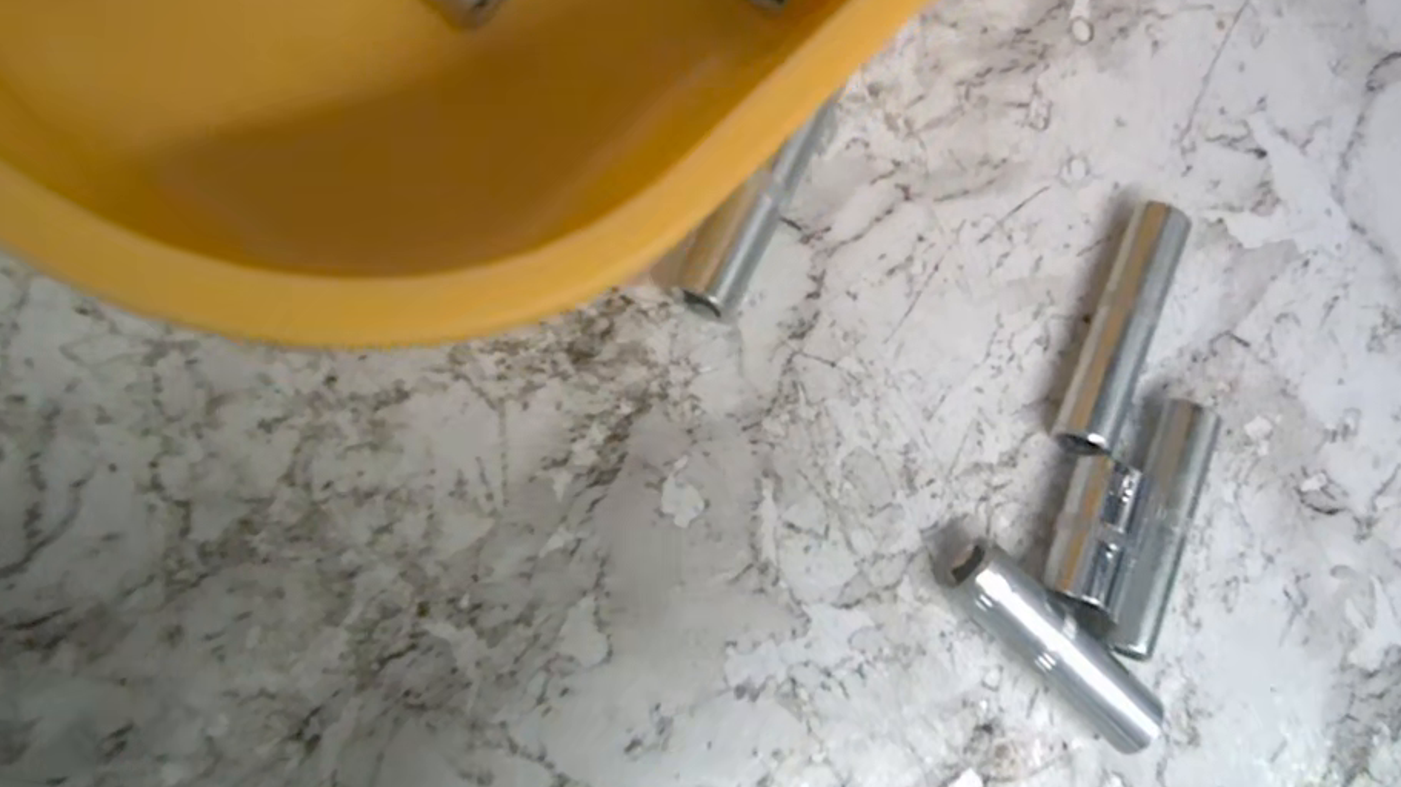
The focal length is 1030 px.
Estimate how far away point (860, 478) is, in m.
0.17
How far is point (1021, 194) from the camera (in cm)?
19.1
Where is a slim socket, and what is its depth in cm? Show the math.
Position in the image: (1108, 374)
Edge pixels: (1080, 451), (1166, 204)
Size in pixels = sqrt((1166 - 1080)^2 + (451 - 204)^2) = 262 px
Actual size ≈ 4.7 cm
Distance = focal length * actual size / size in pixels = 1030 * 4.7 / 262 = 18.5 cm
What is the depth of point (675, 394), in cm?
16.5
